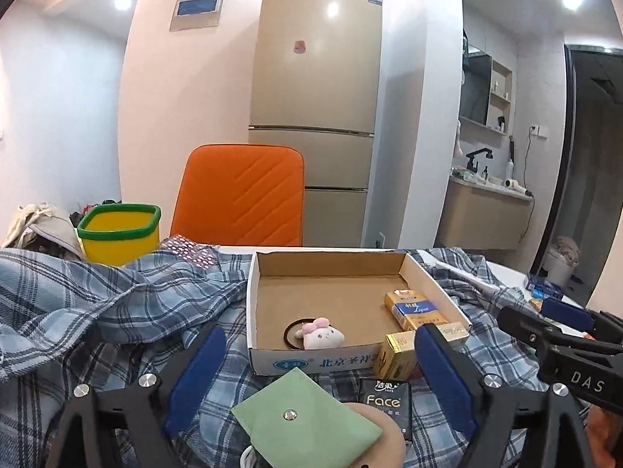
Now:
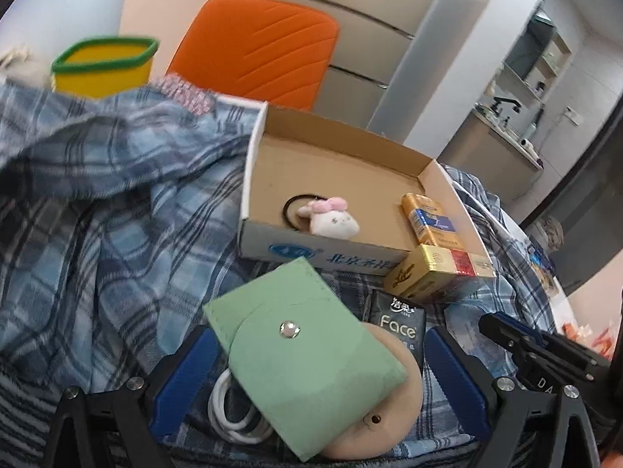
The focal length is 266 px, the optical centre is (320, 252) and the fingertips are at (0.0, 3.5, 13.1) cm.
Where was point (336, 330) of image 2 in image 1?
[324, 410]
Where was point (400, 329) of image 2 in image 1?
[384, 402]
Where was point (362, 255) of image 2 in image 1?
[345, 356]
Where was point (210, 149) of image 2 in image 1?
[220, 298]
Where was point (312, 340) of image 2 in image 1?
[307, 419]
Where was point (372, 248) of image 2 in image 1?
[352, 348]
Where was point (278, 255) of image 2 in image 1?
[282, 369]
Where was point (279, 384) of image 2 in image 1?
[286, 450]
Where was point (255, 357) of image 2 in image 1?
[269, 436]
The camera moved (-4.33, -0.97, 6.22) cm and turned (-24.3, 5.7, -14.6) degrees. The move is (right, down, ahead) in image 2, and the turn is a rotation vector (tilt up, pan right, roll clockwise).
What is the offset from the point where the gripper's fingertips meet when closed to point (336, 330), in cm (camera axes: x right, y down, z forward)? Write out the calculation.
Match in image 1: (324, 410)
Lens distortion: too large to triangulate
Depth ≈ 13.4 cm
Right of the camera = (x - centre x) × depth / focal length = (336 - 320) × 13.4 / 266 = 0.8 cm
Down from the camera = (y - centre y) × depth / focal length = (330 - 252) × 13.4 / 266 = 3.9 cm
From the fingertips = (right, down, depth) - fingertips = (0.8, 3.9, 13.4) - (0.0, 3.5, 13.1) = (0.8, 0.4, 0.3) cm
Would closing now pinch that exact spot? yes
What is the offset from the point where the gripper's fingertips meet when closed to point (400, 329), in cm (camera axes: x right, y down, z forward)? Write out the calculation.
Match in image 1: (384, 402)
Lens distortion: large, but it has little effect on this depth
Without the rotation = (384, 402) rotated by (24.3, -5.7, 14.6) degrees = (329, 282)
Shift in x = 329 - 400 = -71 px
Pixels from centre = 329 - 320 = 9 px
Depth = (focal length × move right - pixels from centre × move ahead) / shift = (266 × (-4.33) - 9 × 6.22) / (-71) = (-1151.78 - 55.98) / (-71) = -1207.76 / (-71) = 17.0 cm
Right of the camera ≈ 5.4 cm
Down from the camera ≈ 5.2 cm
From the fingertips = (right, down, depth) - fingertips = (5.4, 5.2, 17.0) - (0.0, 3.5, 13.1) = (5.4, 1.7, 3.9) cm
Would closing now pinch that exact spot? no
